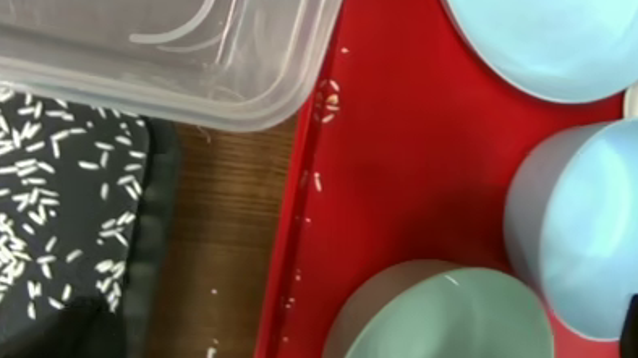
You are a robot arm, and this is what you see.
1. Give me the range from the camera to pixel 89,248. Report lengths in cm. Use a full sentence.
From the lens, pixel 89,248 is about 23 cm away.
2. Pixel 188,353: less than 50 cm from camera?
yes
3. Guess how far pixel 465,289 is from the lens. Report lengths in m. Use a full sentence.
From the viewpoint of this photo, pixel 465,289 is 0.28 m away.
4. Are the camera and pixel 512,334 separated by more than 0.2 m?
yes
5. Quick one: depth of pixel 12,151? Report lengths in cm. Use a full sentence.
In this image, the depth of pixel 12,151 is roughly 21 cm.
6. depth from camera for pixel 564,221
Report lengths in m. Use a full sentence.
From the lens, pixel 564,221 is about 0.30 m away.
